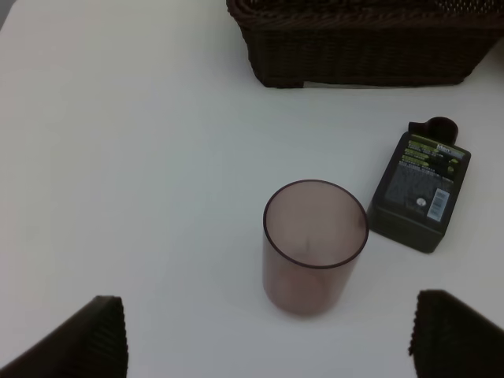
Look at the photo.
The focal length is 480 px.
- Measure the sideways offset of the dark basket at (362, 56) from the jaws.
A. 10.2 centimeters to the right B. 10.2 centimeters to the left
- A. 10.2 centimeters to the right
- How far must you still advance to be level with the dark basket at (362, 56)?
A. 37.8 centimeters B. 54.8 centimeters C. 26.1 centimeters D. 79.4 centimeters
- A. 37.8 centimeters
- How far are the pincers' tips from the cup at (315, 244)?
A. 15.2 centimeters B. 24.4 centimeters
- B. 24.4 centimeters
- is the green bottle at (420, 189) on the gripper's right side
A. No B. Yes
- B. Yes
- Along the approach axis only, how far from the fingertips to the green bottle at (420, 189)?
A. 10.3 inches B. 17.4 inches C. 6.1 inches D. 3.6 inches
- A. 10.3 inches
